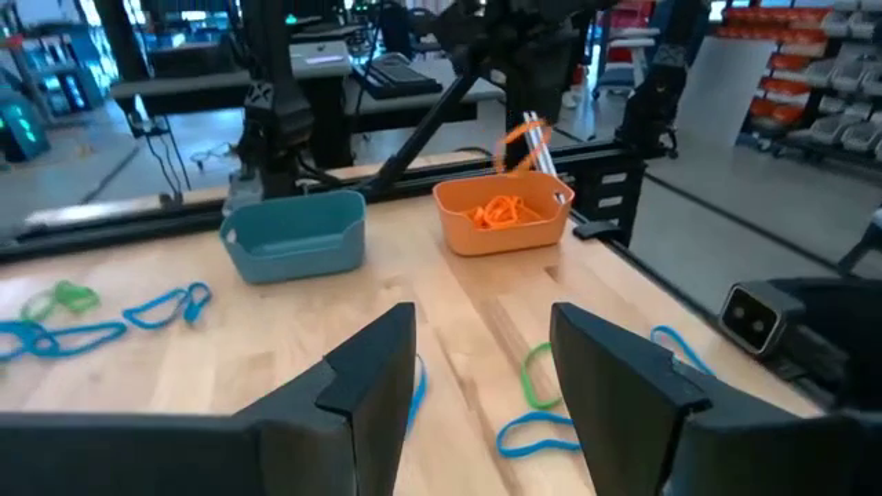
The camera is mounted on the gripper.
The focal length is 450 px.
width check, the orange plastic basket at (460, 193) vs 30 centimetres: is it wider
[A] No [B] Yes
A
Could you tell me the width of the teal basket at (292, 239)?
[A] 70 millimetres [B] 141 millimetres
B
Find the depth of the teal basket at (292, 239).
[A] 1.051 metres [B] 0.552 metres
B
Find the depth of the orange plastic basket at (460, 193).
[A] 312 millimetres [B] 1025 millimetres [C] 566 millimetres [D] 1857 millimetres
C
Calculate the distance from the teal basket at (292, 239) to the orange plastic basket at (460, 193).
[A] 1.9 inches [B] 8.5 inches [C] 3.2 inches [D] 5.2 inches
B
